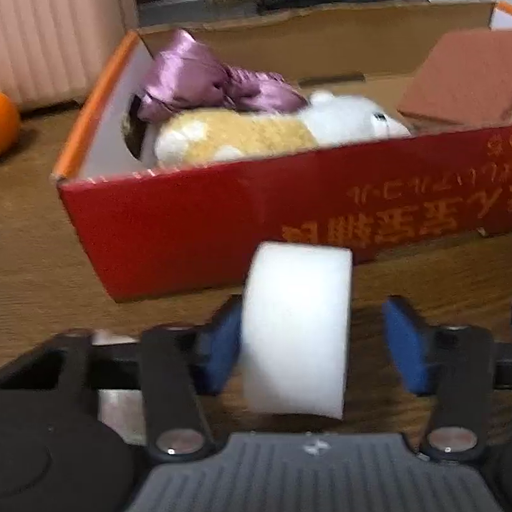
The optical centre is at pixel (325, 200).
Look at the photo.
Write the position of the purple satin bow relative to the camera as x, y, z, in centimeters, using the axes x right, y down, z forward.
(-8.0, -7.0, 27.3)
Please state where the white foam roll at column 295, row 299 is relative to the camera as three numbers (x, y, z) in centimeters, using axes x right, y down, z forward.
(-0.7, 3.1, 13.0)
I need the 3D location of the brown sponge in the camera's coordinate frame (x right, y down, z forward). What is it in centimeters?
(9.1, -6.4, 24.4)
